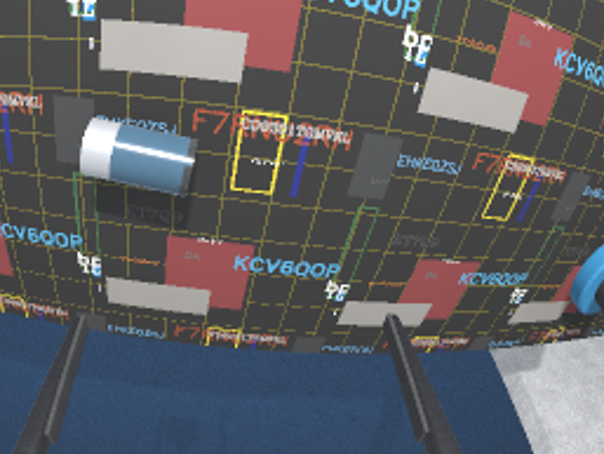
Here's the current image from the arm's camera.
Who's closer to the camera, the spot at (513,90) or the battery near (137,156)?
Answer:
battery near (137,156)
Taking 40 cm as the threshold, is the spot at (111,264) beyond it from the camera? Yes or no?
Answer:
no
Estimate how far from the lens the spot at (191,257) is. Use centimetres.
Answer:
28.9
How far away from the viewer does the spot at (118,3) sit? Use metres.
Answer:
0.182
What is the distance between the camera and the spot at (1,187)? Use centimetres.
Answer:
23.4
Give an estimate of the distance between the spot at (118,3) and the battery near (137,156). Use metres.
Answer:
0.083
